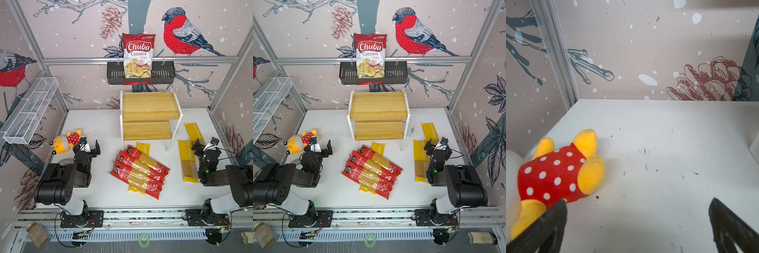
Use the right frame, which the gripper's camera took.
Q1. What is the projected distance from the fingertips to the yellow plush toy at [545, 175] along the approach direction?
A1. About 6.8 cm.

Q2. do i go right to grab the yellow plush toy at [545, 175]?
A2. No.

